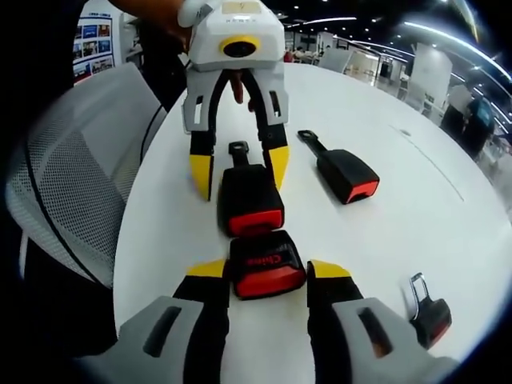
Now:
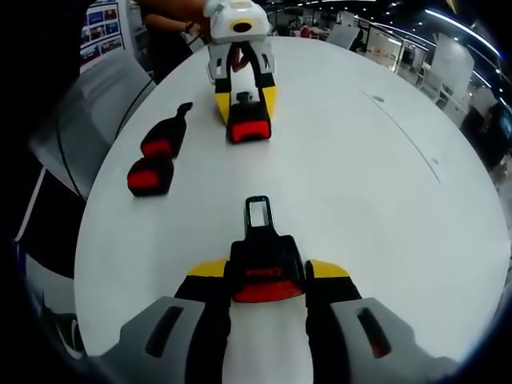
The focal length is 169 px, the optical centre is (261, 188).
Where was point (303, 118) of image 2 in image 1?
[374, 167]
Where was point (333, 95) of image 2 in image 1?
[375, 136]
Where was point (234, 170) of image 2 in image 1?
[360, 236]
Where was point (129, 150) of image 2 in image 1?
[177, 210]
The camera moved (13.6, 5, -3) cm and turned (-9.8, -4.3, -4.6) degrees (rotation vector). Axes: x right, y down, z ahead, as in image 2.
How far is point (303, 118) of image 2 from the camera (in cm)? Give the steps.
Match in image 1: (374, 167)
Lens distortion: too large to triangulate
Depth by eye ~ 23.2 cm
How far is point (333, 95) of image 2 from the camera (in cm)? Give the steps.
Match in image 1: (375, 136)
Lens distortion: too large to triangulate
Depth by eye ~ 28.9 cm
